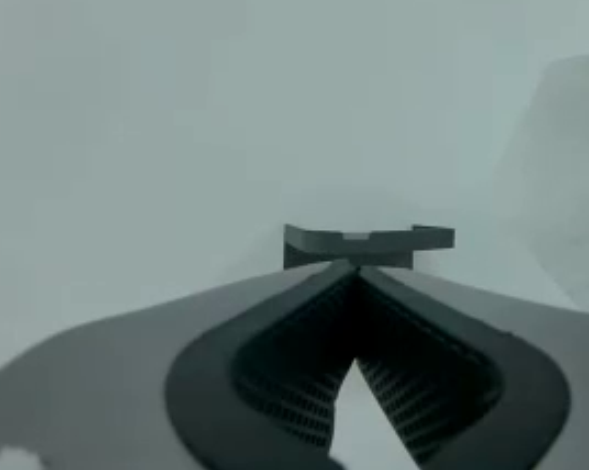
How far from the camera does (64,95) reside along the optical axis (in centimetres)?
33.3

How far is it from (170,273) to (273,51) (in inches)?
11.51

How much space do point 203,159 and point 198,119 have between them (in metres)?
0.047

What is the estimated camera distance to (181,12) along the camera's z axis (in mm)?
353

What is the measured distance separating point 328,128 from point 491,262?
32.3 centimetres

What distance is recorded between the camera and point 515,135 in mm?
479

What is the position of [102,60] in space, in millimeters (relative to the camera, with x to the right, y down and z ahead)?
(-238, -186, 338)

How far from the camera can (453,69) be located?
449mm

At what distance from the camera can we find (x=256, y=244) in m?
0.391

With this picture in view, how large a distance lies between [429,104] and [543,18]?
0.458 metres

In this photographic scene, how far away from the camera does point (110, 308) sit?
1.185ft

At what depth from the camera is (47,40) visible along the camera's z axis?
320mm

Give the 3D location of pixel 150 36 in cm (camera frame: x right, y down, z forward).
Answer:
(-18.8, -22.6, 34.8)

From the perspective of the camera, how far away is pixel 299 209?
1.317 feet

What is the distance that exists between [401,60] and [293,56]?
0.557ft

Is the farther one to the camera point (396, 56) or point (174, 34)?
point (396, 56)

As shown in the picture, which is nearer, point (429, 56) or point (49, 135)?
point (49, 135)

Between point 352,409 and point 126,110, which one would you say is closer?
point 126,110

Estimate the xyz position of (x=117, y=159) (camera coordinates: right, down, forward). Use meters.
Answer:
(-0.197, -0.072, 0.352)

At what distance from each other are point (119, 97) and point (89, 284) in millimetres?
206

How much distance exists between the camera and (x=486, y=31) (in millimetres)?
464
